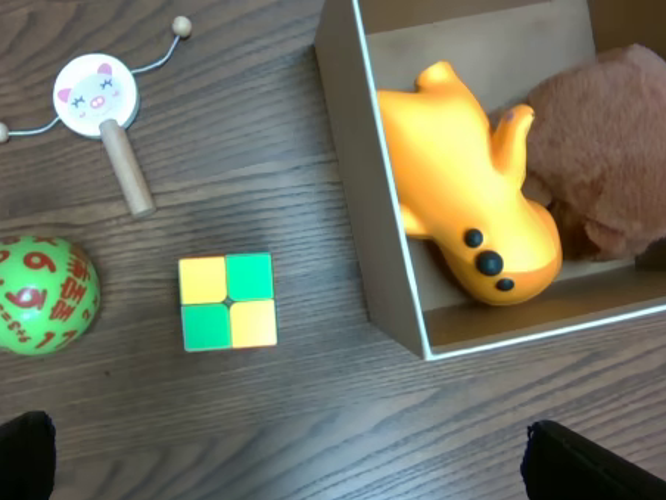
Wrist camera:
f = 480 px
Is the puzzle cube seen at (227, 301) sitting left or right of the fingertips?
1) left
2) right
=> 1) left
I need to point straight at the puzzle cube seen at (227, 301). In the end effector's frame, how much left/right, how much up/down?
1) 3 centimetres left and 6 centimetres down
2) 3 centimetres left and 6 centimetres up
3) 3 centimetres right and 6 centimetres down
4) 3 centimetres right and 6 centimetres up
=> 1) 3 centimetres left and 6 centimetres down
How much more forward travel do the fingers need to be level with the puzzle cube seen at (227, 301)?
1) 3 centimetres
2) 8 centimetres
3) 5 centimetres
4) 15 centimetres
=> 4) 15 centimetres
